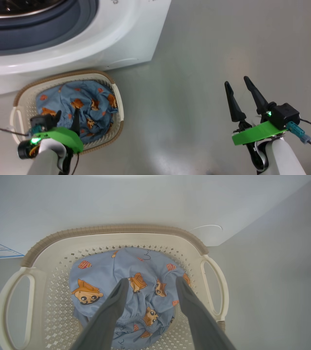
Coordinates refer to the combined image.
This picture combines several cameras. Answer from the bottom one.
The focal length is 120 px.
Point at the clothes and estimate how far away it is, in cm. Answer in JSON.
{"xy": [116, 272], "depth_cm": 19.9}
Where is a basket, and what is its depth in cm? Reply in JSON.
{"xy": [116, 229], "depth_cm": 20.1}
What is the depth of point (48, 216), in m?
0.157
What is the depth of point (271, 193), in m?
0.172
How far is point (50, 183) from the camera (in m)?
0.115
